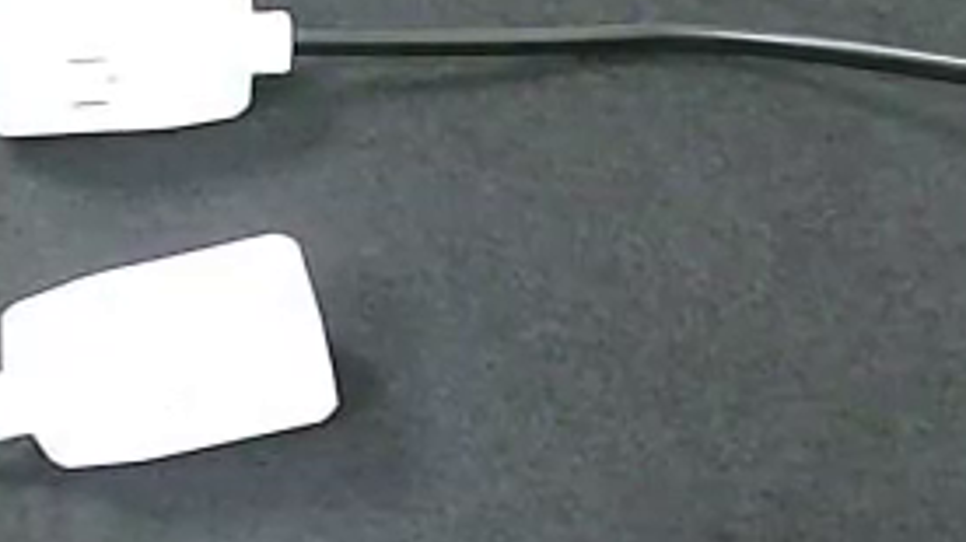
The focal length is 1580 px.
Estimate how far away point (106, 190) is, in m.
0.279
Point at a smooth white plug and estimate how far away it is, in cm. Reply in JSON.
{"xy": [180, 354], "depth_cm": 23.9}
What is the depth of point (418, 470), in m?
0.251
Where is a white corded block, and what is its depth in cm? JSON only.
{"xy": [92, 40], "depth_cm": 26.6}
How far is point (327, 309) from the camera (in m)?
0.265
